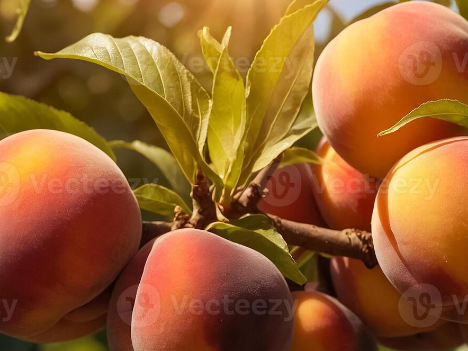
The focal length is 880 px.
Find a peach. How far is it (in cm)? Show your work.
Pixel: (40, 235)
Edge pixels: (9, 335), (71, 135)
Apparent size = sqrt((71 - 9)^2 + (335 - 135)^2) = 209 px
True size: about 7.1 cm
Depth = focal length * true size / apparent size = 880 * 7.1 / 209 = 29.9 cm
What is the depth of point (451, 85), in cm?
31.3
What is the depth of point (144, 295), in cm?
28.7
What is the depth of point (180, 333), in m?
0.28
